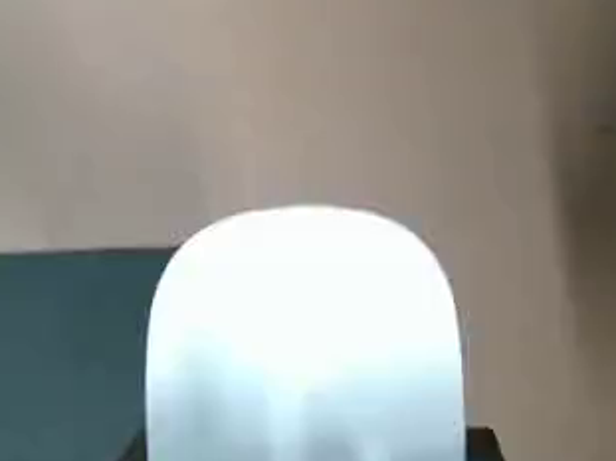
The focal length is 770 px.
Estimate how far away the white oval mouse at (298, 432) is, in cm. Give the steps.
True span ≈ 6.0 cm
Edges: (147, 432), (464, 432)
Apparent span = 464 − 147 = 317 px
Distance = focal length × true span ÷ apparent span = 770 × 6.0 ÷ 317 = 14.6 cm
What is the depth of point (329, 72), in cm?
27.9
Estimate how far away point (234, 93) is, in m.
0.285
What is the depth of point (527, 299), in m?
0.271
